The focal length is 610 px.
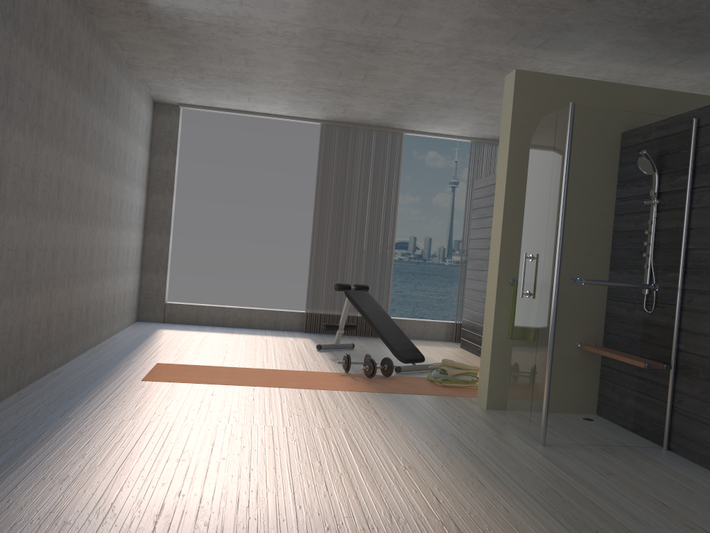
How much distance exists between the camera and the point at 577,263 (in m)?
3.72

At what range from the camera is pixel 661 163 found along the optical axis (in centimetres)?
378

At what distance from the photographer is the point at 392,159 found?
813cm

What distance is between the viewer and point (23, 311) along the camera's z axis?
393 cm

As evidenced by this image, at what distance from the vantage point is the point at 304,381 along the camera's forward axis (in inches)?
197

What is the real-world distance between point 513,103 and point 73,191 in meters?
3.41

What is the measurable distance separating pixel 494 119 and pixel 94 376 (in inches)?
199

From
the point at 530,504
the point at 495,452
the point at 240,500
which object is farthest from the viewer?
the point at 495,452

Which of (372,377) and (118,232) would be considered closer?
(372,377)

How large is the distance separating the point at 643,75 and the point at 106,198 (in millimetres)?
4886

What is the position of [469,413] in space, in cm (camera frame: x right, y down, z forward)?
(82, 105, 437)

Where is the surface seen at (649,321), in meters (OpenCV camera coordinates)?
(1.82, 0.34, 3.80)

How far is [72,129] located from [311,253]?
3840 millimetres

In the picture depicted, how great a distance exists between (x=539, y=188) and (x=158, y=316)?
5.42 metres

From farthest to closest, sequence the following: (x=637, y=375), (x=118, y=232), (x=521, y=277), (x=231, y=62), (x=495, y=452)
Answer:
(x=118, y=232) > (x=231, y=62) > (x=521, y=277) > (x=637, y=375) > (x=495, y=452)

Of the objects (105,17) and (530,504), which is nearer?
(530,504)

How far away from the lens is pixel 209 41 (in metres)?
5.23

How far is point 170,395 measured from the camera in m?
4.19

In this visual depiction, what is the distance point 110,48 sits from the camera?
5485mm

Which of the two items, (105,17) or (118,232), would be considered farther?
(118,232)

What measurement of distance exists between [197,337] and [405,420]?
351 centimetres

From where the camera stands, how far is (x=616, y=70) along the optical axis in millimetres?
5106

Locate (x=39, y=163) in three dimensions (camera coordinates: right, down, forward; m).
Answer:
(-2.05, -0.67, 4.01)
